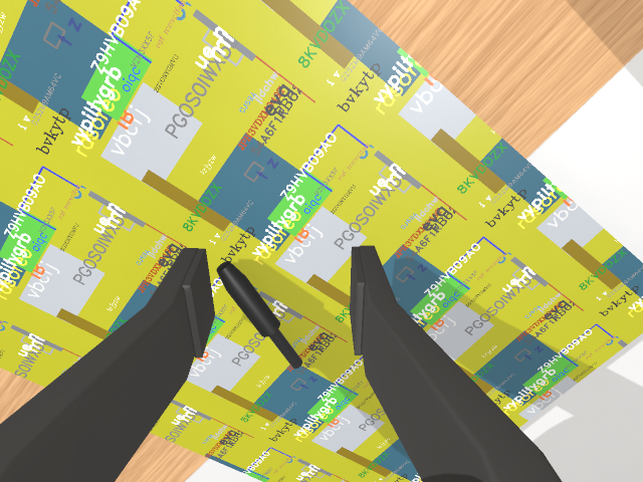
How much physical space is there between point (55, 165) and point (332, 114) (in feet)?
0.248

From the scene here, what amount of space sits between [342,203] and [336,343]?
0.170 ft

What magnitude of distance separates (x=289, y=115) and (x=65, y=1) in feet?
0.189

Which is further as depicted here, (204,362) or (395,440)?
(395,440)

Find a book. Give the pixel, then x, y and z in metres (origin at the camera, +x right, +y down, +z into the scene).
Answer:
(283, 201), at (-0.011, -0.011, 0.132)

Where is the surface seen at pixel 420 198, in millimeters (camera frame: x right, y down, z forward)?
(29, -12, 134)

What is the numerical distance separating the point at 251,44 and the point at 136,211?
5.7 centimetres

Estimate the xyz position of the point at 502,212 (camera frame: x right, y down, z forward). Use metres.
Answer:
(0.054, -0.009, 0.137)

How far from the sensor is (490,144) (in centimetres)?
12.7

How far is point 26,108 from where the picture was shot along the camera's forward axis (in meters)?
0.117

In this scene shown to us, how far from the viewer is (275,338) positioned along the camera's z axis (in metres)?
0.148

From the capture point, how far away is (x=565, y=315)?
0.513 feet

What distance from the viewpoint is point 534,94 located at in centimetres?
13.4

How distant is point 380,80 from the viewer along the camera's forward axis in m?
0.118

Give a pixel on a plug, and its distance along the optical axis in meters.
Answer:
[256,309], 0.141 meters

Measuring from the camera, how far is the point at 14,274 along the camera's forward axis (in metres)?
0.139

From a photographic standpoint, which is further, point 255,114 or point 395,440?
point 395,440

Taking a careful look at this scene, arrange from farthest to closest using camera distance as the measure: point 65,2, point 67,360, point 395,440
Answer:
point 395,440 > point 67,360 > point 65,2

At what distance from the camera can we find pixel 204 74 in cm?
11.6
